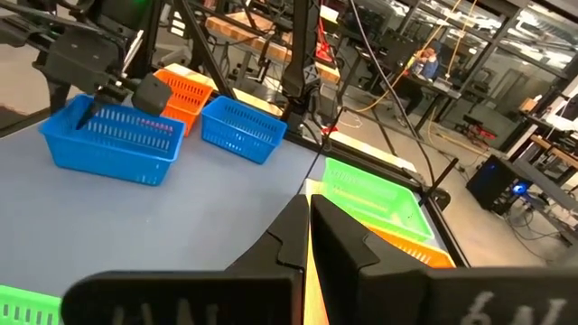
**Question:** What distance separates point [331, 272] from the camera?
**Answer:** 0.08 m

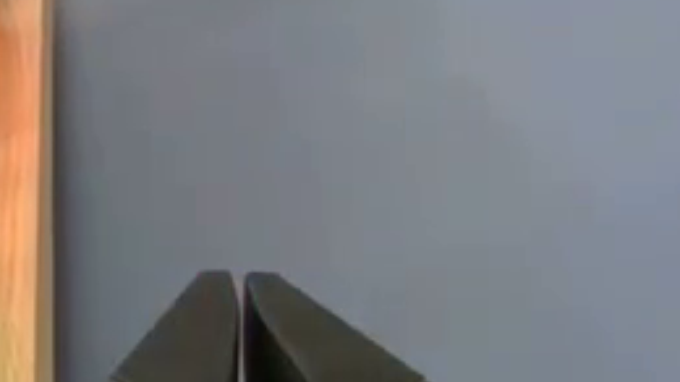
**Question:** What distance separates point [333, 351] from the camera?
**Answer:** 0.08 m

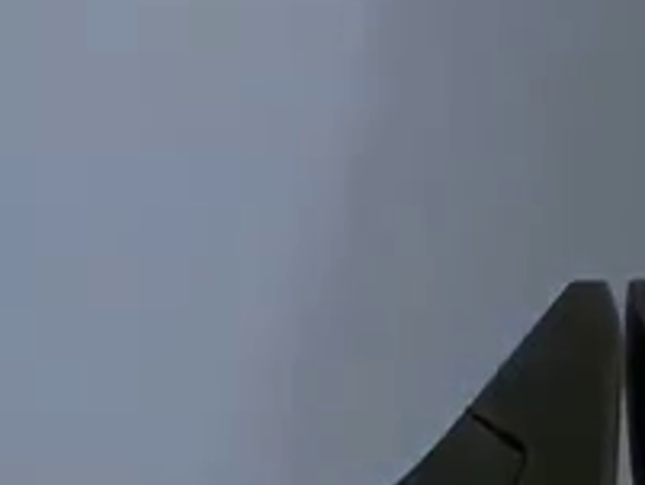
**Question:** What distance separates point [306, 435] from the camera?
**Answer:** 0.29 m

